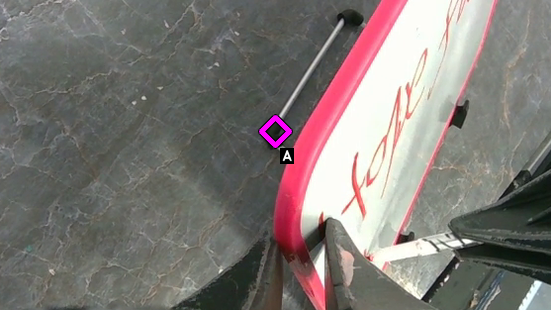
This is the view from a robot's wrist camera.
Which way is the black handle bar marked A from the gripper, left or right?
Left.
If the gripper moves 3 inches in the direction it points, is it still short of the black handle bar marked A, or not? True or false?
True.
